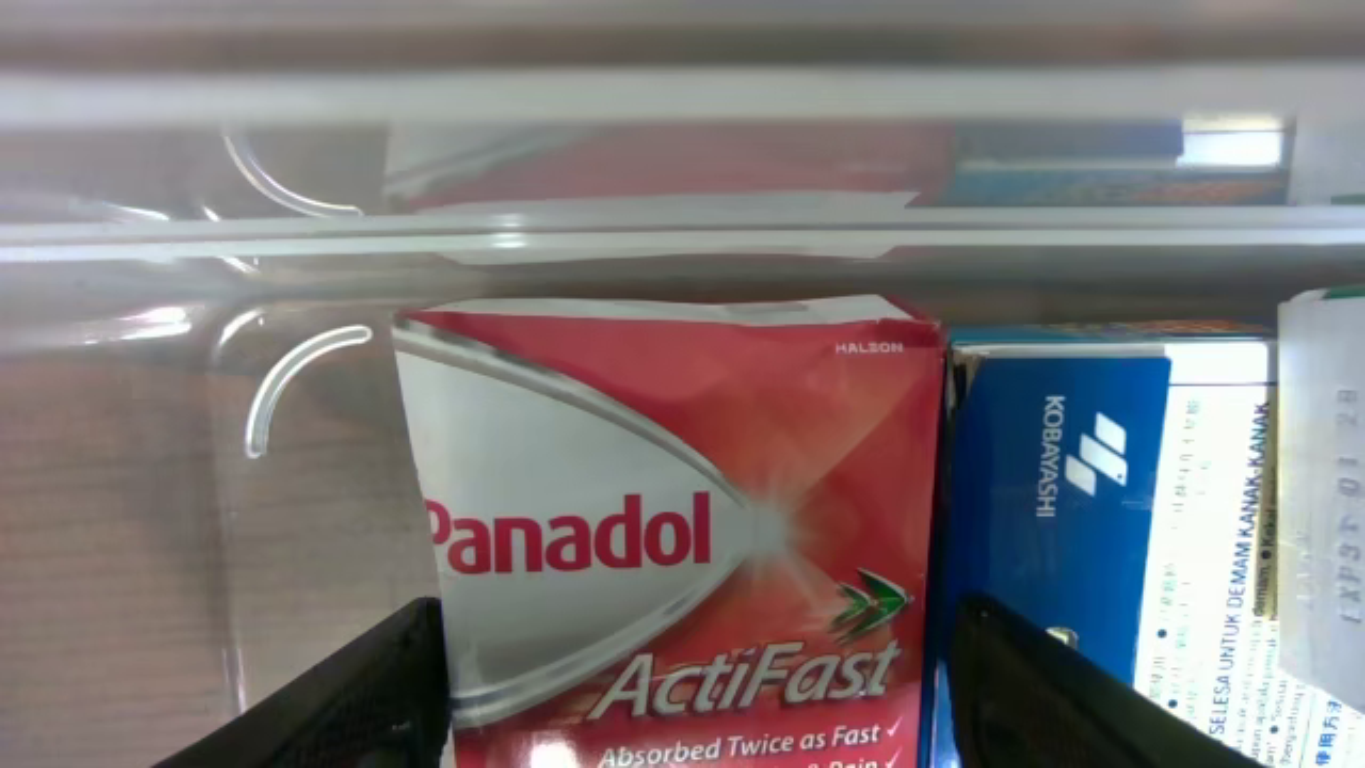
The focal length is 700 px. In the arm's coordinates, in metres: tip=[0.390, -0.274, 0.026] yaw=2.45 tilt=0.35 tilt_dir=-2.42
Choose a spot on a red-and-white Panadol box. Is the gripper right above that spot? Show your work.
Red-and-white Panadol box: pixel (675, 449)
Going straight down, the gripper lands at: (680, 629)
Offset right in the image: about -0.002 m
Offset up in the image: about 0.027 m
Image right, in the arm's axes = (cos(yaw), sin(yaw)) = (cos(2.45), sin(2.45)) = (-0.770, 0.638)
Image up, in the arm's axes = (-sin(yaw), cos(yaw)) = (-0.638, -0.770)
Move = offset right * image right + offset up * image up = -0.002 * (-0.770, 0.638) + 0.027 * (-0.638, -0.770) = (-0.016, -0.022) m
Goal = tip + move = (0.390, -0.274) + (-0.016, -0.022) = (0.374, -0.296) m
Distance to move = sqrt((-0.016)^2 + (-0.022)^2) = 0.027 m
Lined up (within 0.02 m)? 0.027 >= 0.02, so no
